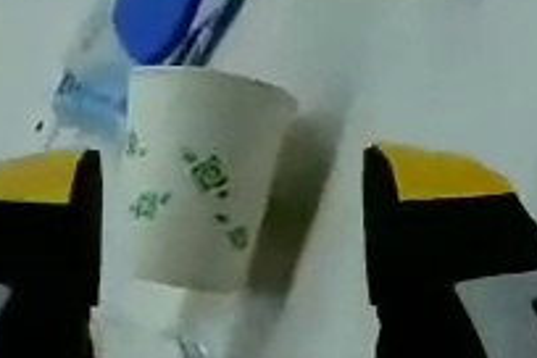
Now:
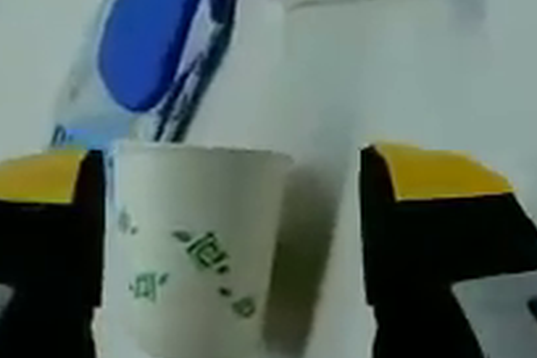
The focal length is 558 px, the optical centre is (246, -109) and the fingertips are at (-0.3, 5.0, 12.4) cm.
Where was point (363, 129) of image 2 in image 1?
[366, 91]
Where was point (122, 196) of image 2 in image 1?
[134, 119]
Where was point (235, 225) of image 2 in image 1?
[238, 152]
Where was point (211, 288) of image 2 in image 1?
[210, 212]
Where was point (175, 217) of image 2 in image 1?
[182, 136]
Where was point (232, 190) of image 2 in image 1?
[239, 118]
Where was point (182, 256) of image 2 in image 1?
[186, 177]
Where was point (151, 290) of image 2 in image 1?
[151, 210]
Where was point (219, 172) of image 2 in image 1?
[229, 98]
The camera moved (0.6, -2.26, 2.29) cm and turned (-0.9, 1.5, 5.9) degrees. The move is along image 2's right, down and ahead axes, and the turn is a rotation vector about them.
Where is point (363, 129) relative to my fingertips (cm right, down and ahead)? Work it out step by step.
Match in image 1: (366, 91)
Lens distortion: too large to triangulate
Depth: about 20.9 cm
Right of the camera: about 4.8 cm
Down from the camera: about 9.7 cm
From the fingertips = (right, down, depth) - fingertips = (4.8, 9.7, 20.9) - (-0.3, 5.0, 12.4) = (5.1, 4.7, 8.5) cm
Between the fingers? no
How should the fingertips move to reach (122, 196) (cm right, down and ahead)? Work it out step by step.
Match in image 1: (134, 119)
Lens distortion: too large to triangulate
Depth: about 18.5 cm
Right of the camera: about -4.7 cm
Down from the camera: about 11.5 cm
From the fingertips = (right, down, depth) - fingertips = (-4.7, 11.5, 18.5) - (-0.3, 5.0, 12.4) = (-4.4, 6.5, 6.1) cm
Between the fingers? no
